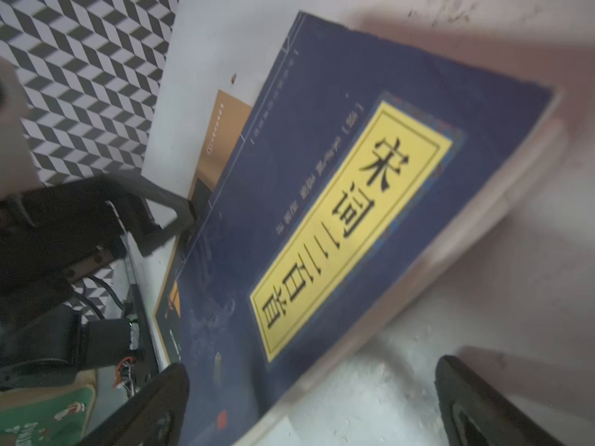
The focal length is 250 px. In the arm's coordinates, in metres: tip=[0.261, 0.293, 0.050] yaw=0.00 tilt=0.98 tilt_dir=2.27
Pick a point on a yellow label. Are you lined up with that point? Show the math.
Yellow label: pixel (392, 158)
Spot straight below the gripper: (291, 373)
Gap right in the image ≈ 0.046 m
Gap up in the image ≈ 0.065 m
Image right, in the arm's axes = (cos(yaw), sin(yaw)) = (cos(0.00), sin(0.00)) = (1.000, 0.000)
Image up, in the arm's axes = (-sin(yaw), cos(yaw)) = (0.000, 1.000)
Move = gap right × image right + gap up × image up = 0.046 × (1.000, 0.000) + 0.065 × (0.000, 1.000) = (0.046, 0.065) m
New position = tip + move = (0.261, 0.293) + (0.046, 0.065) = (0.307, 0.358) m
Length of the move = √(0.046² + 0.065²) = 0.080 m
Lined up (within 0.02 m)? 0.080 ≥ 0.02, so no
